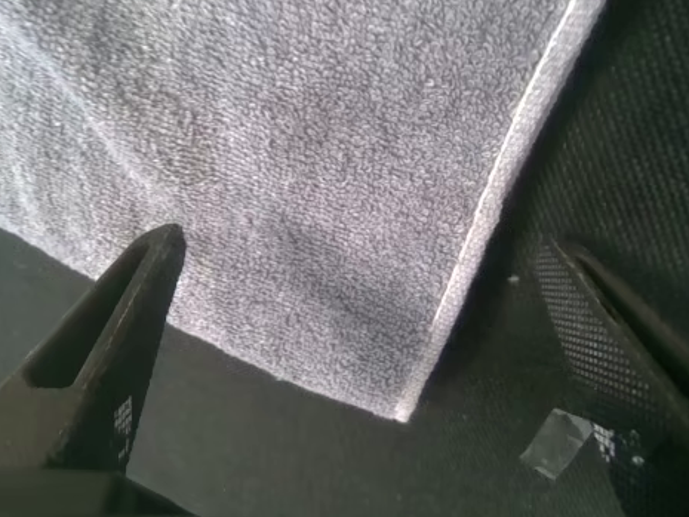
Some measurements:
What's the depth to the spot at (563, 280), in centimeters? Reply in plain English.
Relative to the camera, the spot at (563, 280) sits at a depth of 11.6 cm.
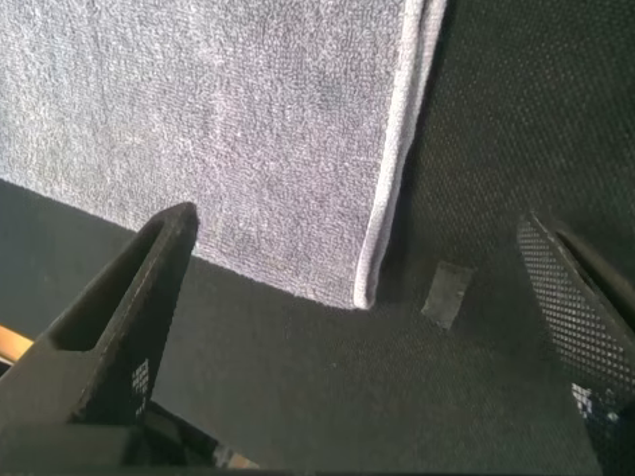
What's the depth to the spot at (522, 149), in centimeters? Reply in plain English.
Relative to the camera, the spot at (522, 149) sits at a depth of 15.2 cm.
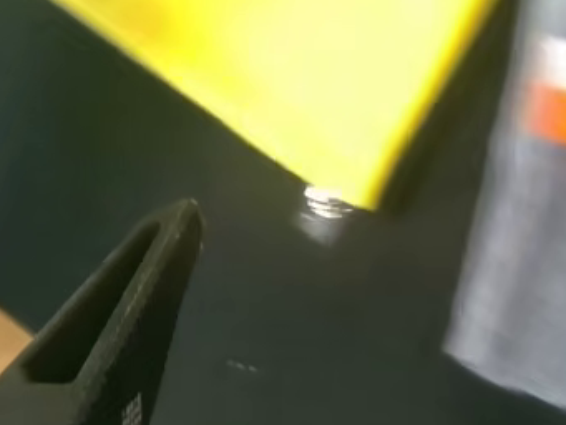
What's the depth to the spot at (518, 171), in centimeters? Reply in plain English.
Relative to the camera, the spot at (518, 171) sits at a depth of 20.2 cm.
